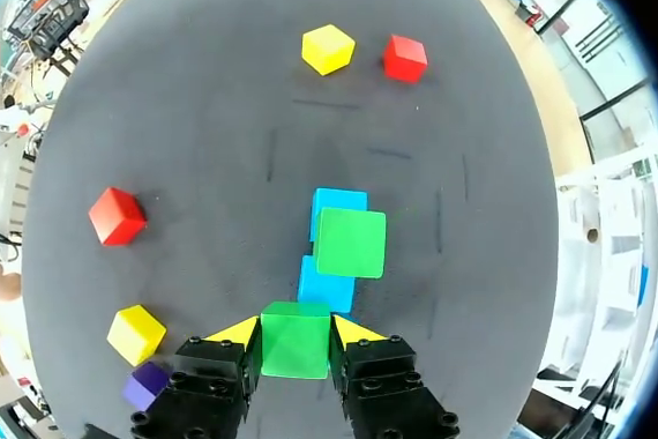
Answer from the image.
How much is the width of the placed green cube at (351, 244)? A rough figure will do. ~3 cm
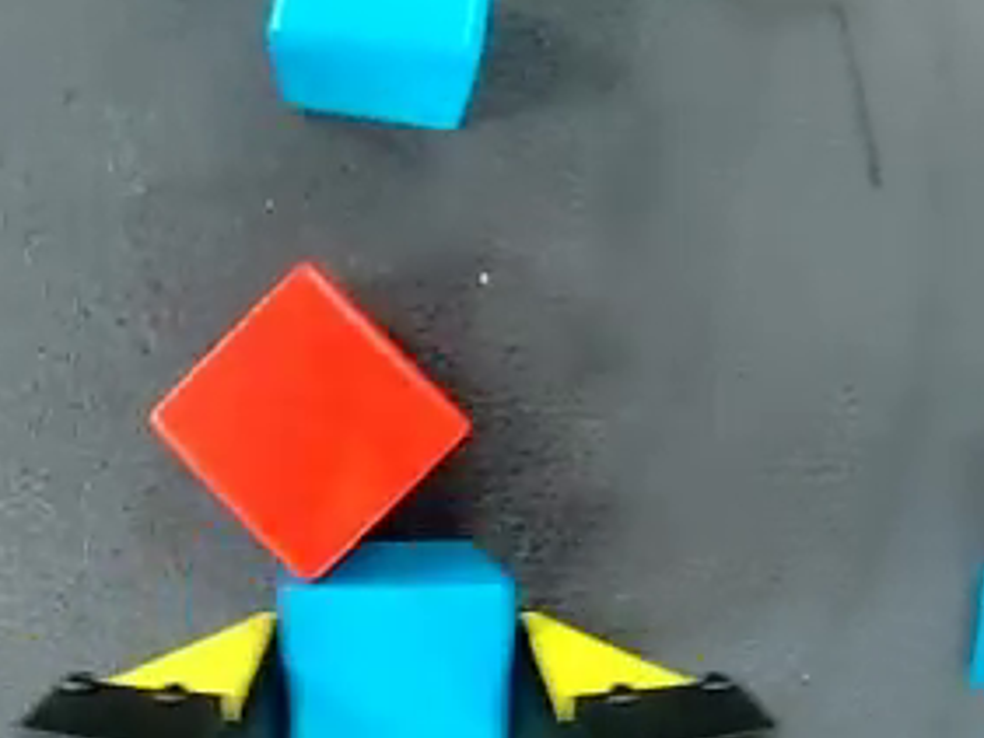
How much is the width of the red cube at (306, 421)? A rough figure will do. ~3 cm
